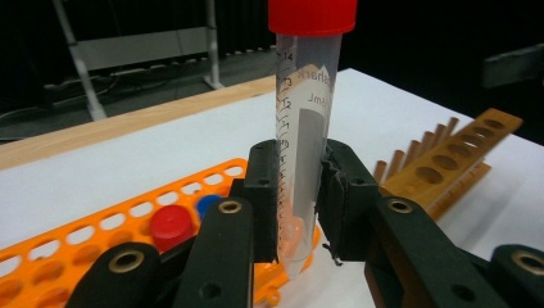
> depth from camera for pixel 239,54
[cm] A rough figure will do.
251 cm
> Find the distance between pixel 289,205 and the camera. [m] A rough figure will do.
0.09 m
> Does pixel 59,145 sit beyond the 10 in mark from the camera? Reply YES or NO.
YES
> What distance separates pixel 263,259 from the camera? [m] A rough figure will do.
0.08 m
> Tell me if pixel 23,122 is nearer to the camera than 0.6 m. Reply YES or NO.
NO
